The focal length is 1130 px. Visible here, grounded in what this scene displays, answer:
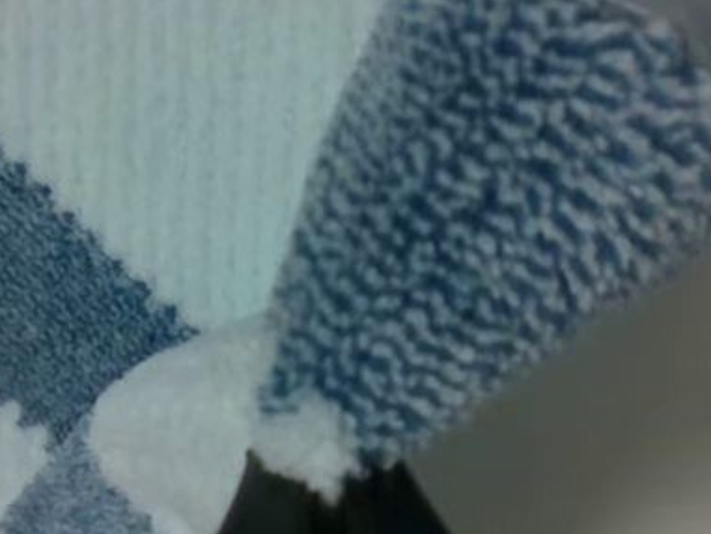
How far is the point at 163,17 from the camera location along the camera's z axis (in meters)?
0.244

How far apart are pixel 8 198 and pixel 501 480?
0.476 feet

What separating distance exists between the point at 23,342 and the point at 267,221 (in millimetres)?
63

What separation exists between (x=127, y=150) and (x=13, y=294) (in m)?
0.043

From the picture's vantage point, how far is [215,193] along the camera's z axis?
0.256 metres

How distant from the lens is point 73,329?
0.260 meters

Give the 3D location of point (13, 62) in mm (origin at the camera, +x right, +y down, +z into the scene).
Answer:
(-74, -45, 243)

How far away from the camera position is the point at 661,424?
0.302m

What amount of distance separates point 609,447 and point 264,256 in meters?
0.107

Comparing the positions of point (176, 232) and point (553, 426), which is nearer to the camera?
point (176, 232)

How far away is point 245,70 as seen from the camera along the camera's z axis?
0.817 ft

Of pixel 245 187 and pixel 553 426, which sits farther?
pixel 553 426

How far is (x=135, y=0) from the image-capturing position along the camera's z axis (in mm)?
242

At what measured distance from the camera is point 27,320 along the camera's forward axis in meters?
0.258

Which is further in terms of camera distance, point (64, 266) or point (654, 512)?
point (654, 512)

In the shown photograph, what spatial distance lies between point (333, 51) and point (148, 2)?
0.042 meters

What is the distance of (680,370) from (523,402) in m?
0.041

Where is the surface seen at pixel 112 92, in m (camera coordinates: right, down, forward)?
(-0.053, -0.038, 0.247)

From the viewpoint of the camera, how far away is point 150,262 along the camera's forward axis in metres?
0.257

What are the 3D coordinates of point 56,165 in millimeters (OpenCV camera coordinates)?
(-67, -23, 250)

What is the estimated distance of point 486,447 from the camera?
30.0 cm
